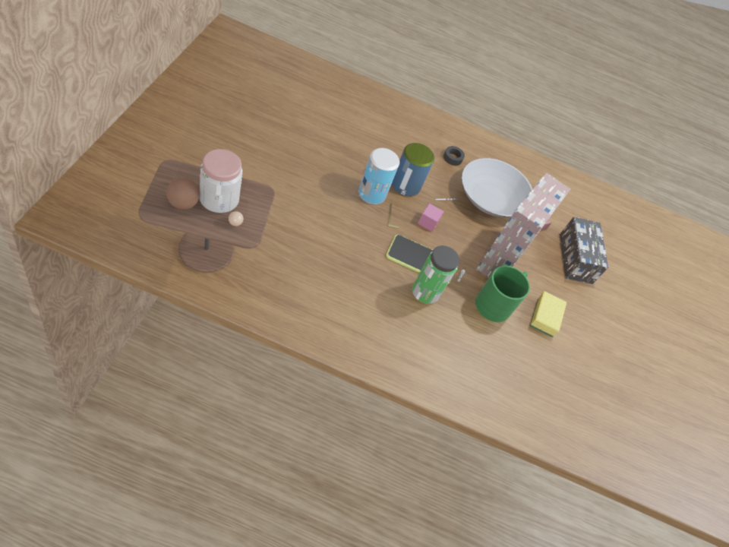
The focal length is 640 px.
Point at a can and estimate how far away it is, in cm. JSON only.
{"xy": [378, 175], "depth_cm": 140.3}
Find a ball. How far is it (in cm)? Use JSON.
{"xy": [183, 193], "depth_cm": 111.3}
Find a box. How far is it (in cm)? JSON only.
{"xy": [524, 224], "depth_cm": 128.6}
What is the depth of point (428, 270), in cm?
127.8
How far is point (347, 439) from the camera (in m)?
2.151
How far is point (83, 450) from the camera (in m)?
1.936
